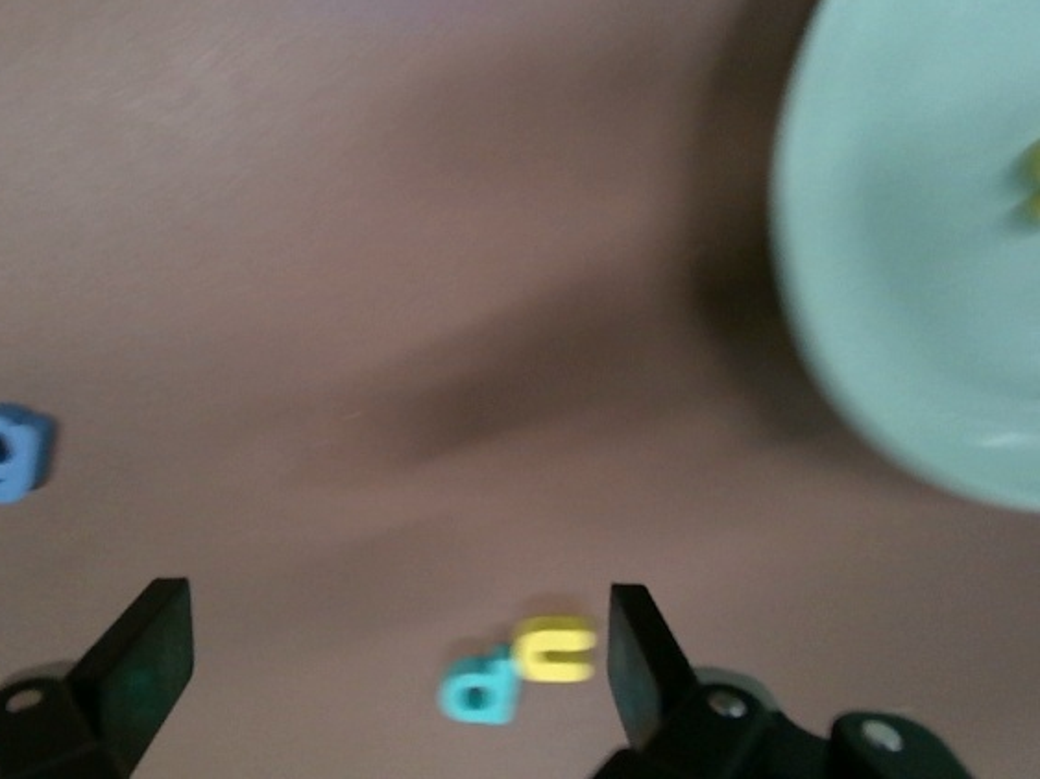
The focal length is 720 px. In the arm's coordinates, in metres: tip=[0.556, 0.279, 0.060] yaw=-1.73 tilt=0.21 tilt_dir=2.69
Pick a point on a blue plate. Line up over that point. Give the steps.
Blue plate: pixel (906, 239)
Going straight down, the gripper lands at: (430, 458)
Offset right in the image ≈ 0.131 m
Offset up in the image ≈ 0.072 m
Image right, in the arm's axes = (cos(yaw), sin(yaw)) = (cos(-1.73), sin(-1.73)) = (-0.159, -0.987)
Image up, in the arm's axes = (-sin(yaw), cos(yaw)) = (0.987, -0.159)
Move = offset right · image right + offset up · image up = 0.131 · (-0.159, -0.987) + 0.072 · (0.987, -0.159) = (0.050, -0.141) m
Target = tip + move = (0.556, 0.279) + (0.050, -0.141) = (0.606, 0.138) m
Distance to move = √(0.050² + (-0.141)²) = 0.150 m
Lined up before moving (within 0.02 m)? 0.150 ≥ 0.02, so no
